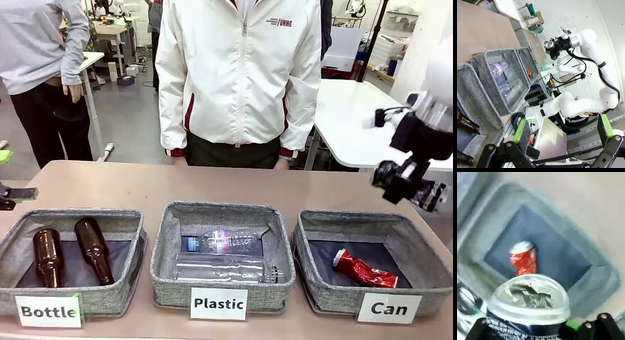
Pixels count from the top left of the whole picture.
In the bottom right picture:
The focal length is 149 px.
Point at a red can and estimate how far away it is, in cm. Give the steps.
Position in the image: (524, 259)
Opposite edges: (510, 259), (536, 256)
Apparent span = sqrt((536 - 510)**2 + (259 - 256)**2) = 26 px
Real span ~ 5.5 cm
Distance = focal length * real span / apparent span = 149 * 5.5 / 26 = 31.5 cm
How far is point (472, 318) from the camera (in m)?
0.551
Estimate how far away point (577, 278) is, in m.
0.336
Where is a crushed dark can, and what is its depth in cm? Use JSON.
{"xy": [528, 310], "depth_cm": 9.6}
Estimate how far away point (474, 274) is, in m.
0.305
